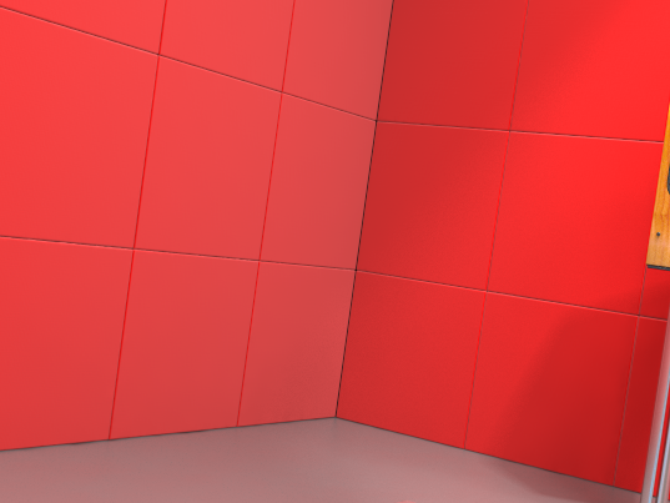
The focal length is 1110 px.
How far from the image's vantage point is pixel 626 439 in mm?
3106

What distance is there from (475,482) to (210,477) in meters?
0.75

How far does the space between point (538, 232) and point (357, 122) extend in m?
0.71

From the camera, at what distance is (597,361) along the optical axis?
3.18m

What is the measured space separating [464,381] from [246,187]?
91 centimetres

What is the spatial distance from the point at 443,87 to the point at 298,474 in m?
1.40

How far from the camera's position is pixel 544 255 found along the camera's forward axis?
3.30 m

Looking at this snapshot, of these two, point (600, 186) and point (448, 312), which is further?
point (448, 312)

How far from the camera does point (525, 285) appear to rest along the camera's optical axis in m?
3.33

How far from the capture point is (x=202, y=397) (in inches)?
125

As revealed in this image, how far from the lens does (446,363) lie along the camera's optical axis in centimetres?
347

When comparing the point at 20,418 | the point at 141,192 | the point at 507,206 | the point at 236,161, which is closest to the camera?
the point at 20,418

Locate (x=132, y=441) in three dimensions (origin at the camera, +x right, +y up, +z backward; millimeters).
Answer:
(-527, -498, -2933)

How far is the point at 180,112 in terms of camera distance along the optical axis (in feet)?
9.75

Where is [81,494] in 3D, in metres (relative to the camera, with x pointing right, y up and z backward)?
(-0.53, -0.51, -2.34)

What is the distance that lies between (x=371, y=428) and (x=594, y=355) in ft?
2.64

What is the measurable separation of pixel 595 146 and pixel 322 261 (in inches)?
36.8

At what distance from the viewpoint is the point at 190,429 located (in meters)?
3.15

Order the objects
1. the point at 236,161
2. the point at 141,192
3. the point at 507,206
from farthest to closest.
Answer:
the point at 507,206 > the point at 236,161 > the point at 141,192

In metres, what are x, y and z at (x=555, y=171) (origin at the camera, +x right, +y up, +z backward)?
(0.66, 0.24, -3.30)

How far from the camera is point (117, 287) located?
9.41ft

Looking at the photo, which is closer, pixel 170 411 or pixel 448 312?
pixel 170 411
